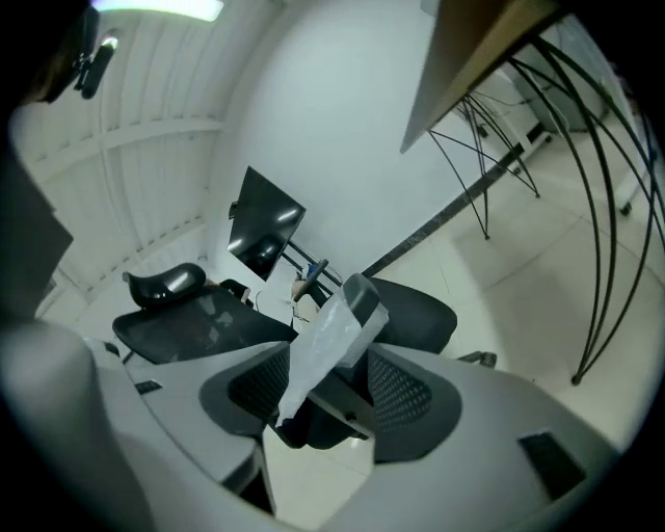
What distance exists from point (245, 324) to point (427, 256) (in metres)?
1.25

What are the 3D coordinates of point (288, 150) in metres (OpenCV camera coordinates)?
(-0.424, -1.114, 1.303)

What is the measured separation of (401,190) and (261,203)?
48.62 inches

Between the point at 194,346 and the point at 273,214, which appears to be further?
the point at 273,214

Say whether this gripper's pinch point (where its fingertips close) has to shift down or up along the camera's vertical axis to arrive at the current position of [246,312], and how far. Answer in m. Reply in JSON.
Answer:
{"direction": "down", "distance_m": 0.143}

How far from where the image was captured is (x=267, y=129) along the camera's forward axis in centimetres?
122.7

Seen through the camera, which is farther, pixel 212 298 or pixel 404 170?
pixel 404 170

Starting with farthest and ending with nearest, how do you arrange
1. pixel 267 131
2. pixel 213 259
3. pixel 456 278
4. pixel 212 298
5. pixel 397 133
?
pixel 213 259 → pixel 267 131 → pixel 397 133 → pixel 456 278 → pixel 212 298

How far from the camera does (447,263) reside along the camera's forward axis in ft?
2.83

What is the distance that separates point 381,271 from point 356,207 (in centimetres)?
72.8

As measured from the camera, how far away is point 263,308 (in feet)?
3.72

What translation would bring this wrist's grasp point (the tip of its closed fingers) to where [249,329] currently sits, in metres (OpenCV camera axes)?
(-0.285, 0.182, 0.390)

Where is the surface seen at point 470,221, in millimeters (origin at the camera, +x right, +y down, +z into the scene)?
(975, -297, 870)

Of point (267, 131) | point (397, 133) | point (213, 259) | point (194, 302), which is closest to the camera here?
point (194, 302)

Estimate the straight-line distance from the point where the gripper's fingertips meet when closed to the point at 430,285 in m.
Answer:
1.01

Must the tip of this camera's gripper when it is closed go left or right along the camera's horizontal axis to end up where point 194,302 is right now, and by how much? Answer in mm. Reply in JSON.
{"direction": "left", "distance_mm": 479}

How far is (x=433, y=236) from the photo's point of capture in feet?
3.90

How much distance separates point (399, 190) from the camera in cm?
118.7

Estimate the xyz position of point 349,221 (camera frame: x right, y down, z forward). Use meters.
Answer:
(0.177, -0.418, 1.511)

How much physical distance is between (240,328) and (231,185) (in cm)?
209.4

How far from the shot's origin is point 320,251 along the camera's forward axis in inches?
72.60

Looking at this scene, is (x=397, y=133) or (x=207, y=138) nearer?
(x=397, y=133)

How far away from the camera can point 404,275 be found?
1.22 metres

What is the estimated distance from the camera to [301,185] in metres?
1.47

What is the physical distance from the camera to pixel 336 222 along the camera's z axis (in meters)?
1.57

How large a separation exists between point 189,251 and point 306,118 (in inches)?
126.49

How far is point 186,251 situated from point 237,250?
1.84 m
